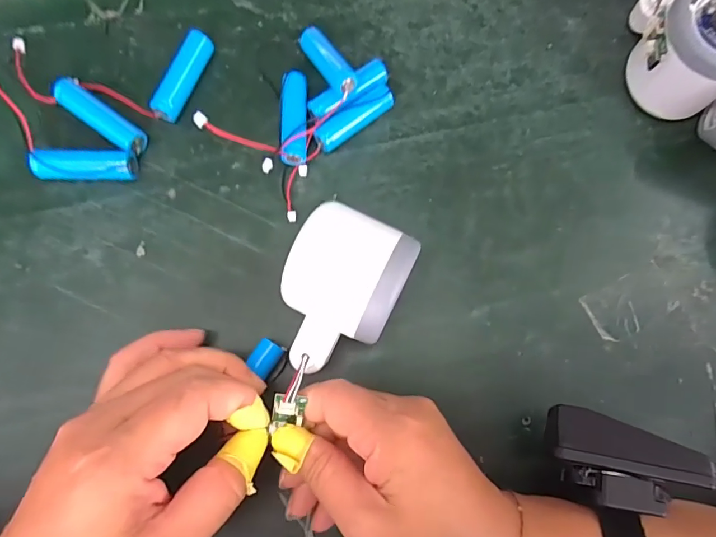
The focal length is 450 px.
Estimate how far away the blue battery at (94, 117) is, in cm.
24.9
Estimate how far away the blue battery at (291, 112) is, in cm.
25.8
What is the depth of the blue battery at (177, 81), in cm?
25.6
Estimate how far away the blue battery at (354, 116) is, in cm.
26.4
